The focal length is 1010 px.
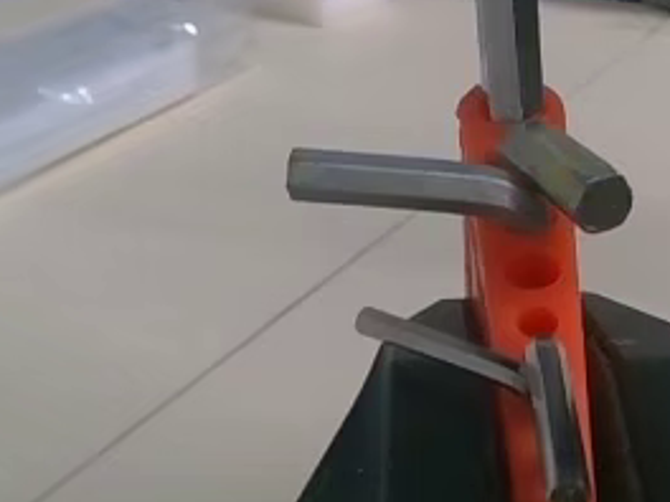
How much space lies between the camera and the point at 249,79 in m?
0.546

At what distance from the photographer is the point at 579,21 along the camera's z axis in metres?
0.652

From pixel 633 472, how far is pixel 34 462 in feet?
0.786

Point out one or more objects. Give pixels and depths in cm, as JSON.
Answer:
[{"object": "hex key holder", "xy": [518, 297], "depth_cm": 7.6}]

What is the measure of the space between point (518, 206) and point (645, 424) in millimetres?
19

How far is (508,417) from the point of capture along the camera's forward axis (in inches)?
2.84

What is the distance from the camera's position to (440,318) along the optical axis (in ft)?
0.276

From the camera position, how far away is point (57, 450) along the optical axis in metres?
0.285

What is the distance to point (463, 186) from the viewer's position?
0.250 feet

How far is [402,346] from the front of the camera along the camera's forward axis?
77 mm

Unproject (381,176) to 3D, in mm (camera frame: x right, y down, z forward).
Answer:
(4, -6, 76)

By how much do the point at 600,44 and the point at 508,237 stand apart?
1.865ft

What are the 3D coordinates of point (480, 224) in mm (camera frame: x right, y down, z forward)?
(12, -2, 79)

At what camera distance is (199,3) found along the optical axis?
0.528 meters
